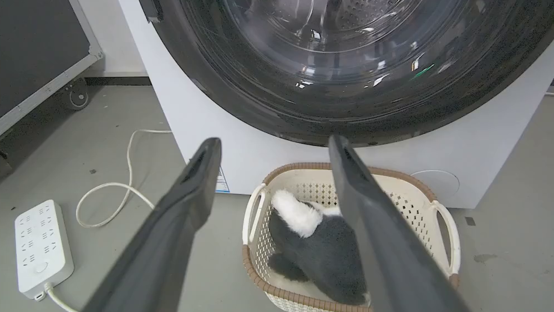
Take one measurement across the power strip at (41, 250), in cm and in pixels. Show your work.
Real span ≈ 11.3 cm
Endpoints: (17, 256), (68, 244)
Span in pixels = √((68 − 17)² + (256 − 244)²) = 52 px
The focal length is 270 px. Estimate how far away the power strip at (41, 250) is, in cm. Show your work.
Depth = focal length × real span / span in pixels = 270 × 11.3 / 52 = 58.7 cm
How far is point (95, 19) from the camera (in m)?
1.008
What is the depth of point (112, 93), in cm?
114.7
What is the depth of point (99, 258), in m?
0.570
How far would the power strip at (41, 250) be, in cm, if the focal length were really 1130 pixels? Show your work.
Depth = focal length × real span / span in pixels = 1130 × 11.3 / 52 = 245.6 cm
